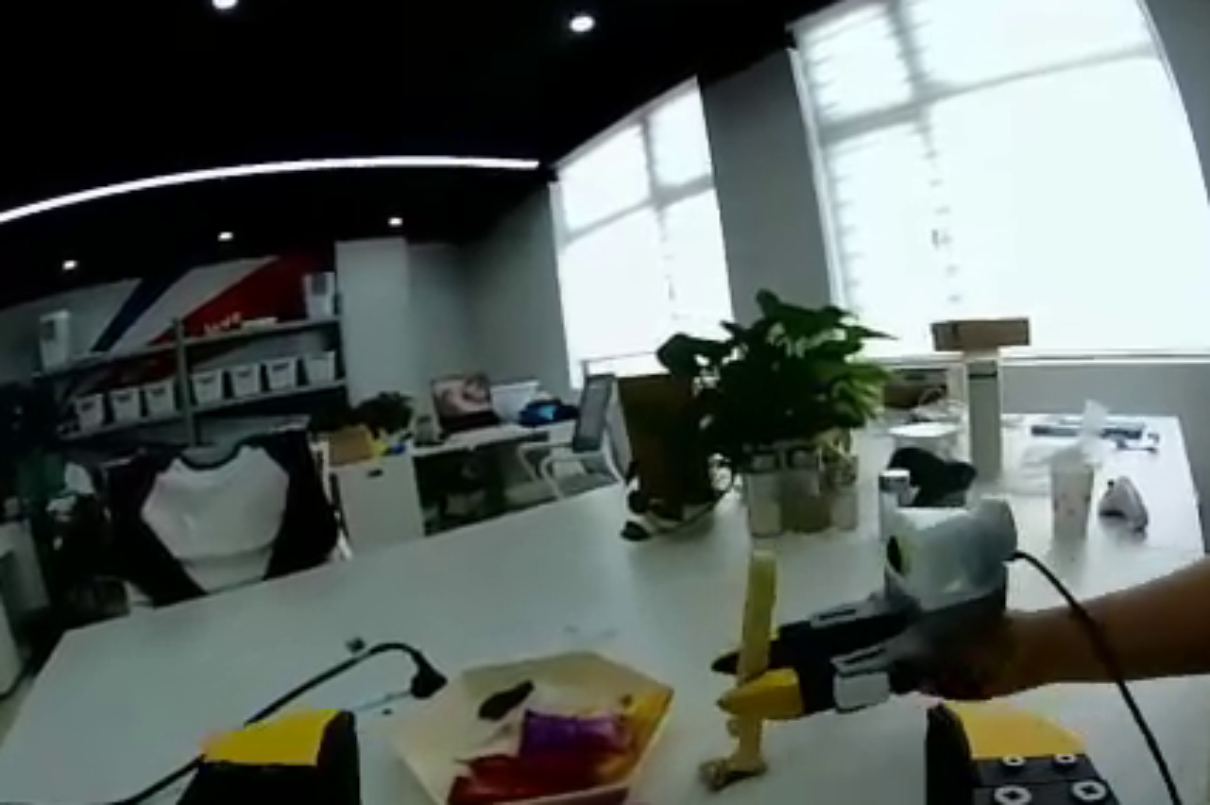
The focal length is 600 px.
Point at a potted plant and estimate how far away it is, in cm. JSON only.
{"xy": [783, 389], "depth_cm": 90.2}
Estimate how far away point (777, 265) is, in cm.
267.3
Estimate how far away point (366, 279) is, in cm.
452.4
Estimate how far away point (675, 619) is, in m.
0.618
